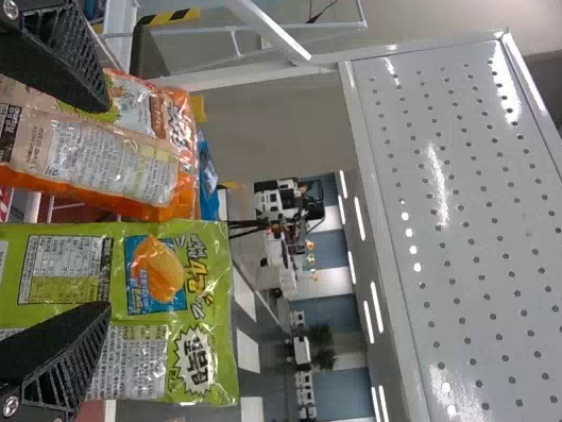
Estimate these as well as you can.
**Give me the depth of the green bag seen at (65, 260).**
33.5 cm.

**whats closer to the camera the spot at pixel (410, 386) or the spot at pixel (557, 137)**
The spot at pixel (410, 386).

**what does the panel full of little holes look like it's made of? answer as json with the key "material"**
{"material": "painted metal"}

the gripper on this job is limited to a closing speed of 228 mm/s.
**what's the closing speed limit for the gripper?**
228 mm/s

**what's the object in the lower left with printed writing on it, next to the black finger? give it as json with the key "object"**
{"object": "green snack bag"}

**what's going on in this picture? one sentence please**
a sideways view of black gripper fingers near colorful snack bags, with a white perforated panel and a big indoor room with equipment in the background.

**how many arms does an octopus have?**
an octopus has eight arms.

